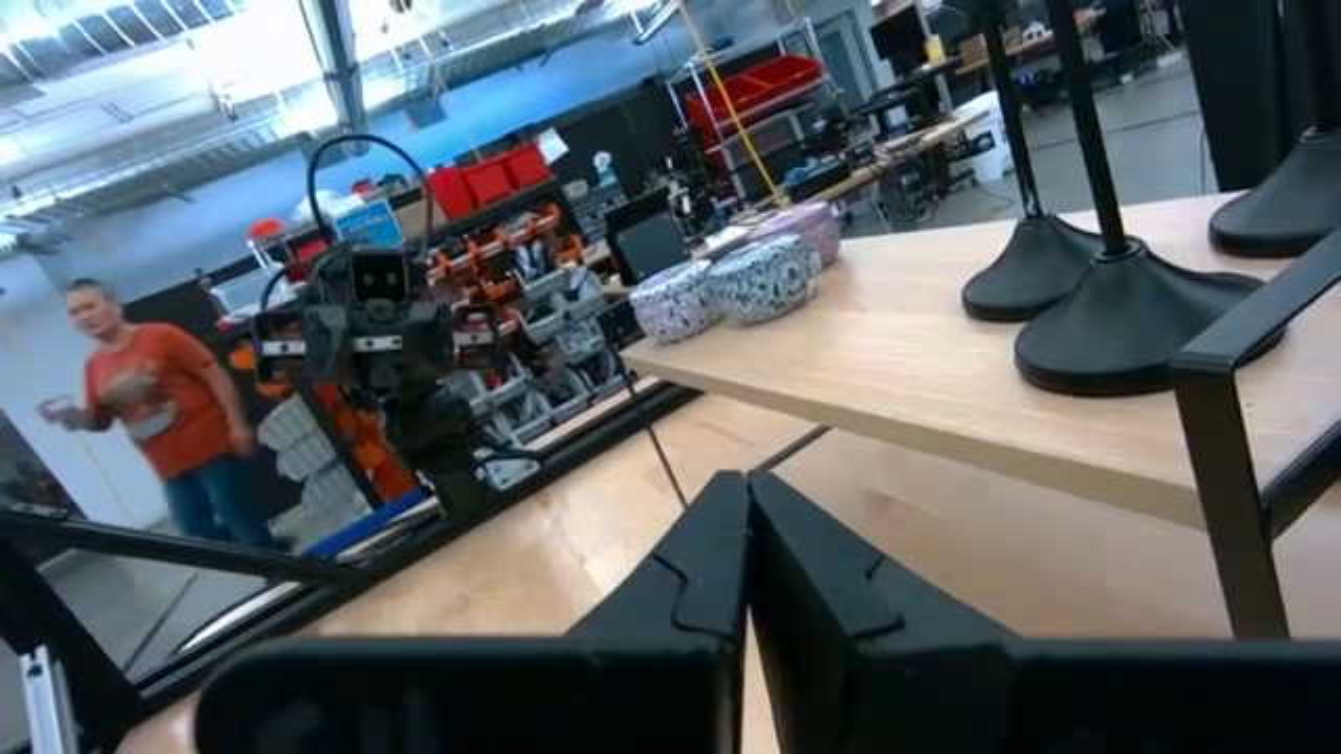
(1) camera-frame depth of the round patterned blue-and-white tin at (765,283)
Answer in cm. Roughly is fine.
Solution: 40
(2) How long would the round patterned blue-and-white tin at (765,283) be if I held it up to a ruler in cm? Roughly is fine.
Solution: 6
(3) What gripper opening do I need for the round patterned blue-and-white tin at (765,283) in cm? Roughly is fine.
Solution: 4
